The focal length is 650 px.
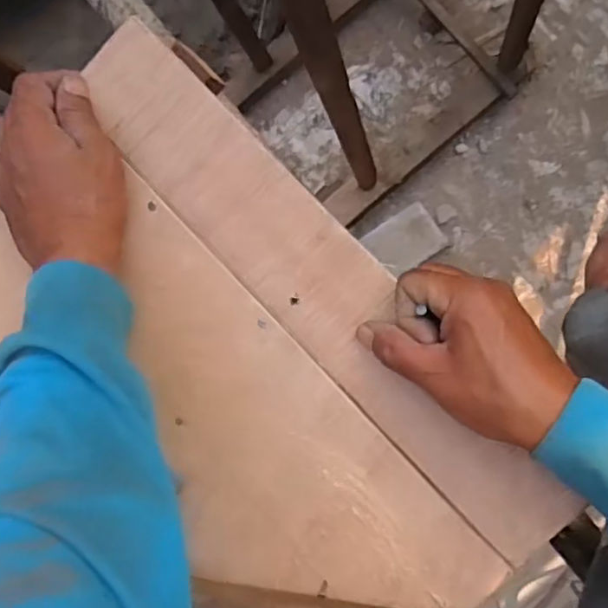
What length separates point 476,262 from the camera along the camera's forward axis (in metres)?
2.380

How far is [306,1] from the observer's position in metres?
1.103

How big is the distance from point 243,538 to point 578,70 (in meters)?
2.435

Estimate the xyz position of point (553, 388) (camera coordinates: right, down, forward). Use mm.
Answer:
(122, 41, 313)

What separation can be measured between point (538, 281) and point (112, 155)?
2.188 metres

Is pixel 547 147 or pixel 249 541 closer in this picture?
pixel 249 541

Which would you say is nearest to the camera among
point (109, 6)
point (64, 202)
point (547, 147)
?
point (64, 202)

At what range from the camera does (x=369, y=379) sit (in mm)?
390

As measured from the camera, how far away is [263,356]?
15.97 inches

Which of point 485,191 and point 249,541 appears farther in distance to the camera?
point 485,191

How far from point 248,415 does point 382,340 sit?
4.11 inches

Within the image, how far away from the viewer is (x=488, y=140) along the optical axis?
2.398 m

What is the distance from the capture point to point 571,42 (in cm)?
238.6

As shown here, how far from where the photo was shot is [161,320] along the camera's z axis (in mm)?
420

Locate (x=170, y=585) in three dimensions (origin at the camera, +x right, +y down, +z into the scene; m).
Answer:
(-0.062, 0.130, 0.306)

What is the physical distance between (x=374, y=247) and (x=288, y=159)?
550 mm

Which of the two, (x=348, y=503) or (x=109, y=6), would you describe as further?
(x=109, y=6)

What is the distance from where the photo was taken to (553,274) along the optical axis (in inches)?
92.80

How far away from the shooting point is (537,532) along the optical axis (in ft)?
1.209

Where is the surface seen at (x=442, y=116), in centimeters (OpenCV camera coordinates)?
(51.3, -69.6, 240.1)

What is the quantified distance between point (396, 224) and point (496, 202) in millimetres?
405

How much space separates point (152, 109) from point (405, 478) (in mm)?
277

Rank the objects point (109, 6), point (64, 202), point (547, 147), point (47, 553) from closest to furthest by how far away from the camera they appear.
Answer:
point (47, 553)
point (64, 202)
point (109, 6)
point (547, 147)
